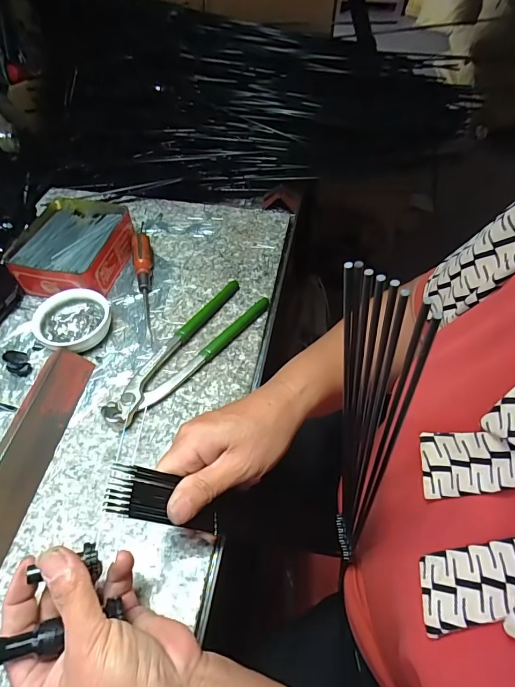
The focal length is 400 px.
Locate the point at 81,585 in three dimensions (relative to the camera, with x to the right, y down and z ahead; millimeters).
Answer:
(-97, 133, 222)

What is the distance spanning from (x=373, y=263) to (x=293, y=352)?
0.536 m

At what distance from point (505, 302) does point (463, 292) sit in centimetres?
6.2

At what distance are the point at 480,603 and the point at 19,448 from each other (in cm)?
33.1

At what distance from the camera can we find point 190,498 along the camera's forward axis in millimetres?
261

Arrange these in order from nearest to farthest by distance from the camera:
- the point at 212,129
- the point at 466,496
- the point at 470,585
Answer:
the point at 470,585 < the point at 466,496 < the point at 212,129

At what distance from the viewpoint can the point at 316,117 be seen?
22.25 inches

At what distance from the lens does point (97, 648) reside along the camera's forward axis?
0.659 ft

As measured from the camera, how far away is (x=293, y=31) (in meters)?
0.623

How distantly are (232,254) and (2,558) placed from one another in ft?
1.210

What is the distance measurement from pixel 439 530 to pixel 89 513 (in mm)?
251

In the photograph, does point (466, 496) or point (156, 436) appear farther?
point (156, 436)

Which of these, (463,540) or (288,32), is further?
(288,32)

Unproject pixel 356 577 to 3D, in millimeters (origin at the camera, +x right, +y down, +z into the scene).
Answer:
(88, 210, 365)

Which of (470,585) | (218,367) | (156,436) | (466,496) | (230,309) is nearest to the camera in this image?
(470,585)

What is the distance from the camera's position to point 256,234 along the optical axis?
523 millimetres

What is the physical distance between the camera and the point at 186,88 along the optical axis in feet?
1.921

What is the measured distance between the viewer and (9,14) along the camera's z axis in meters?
0.671

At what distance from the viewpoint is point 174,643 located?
0.733 ft

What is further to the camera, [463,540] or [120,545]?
[120,545]

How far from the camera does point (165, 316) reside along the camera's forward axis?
436 mm

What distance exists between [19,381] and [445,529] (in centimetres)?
37.9

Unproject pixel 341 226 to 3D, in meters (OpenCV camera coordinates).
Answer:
(0.250, -0.350, 1.210)
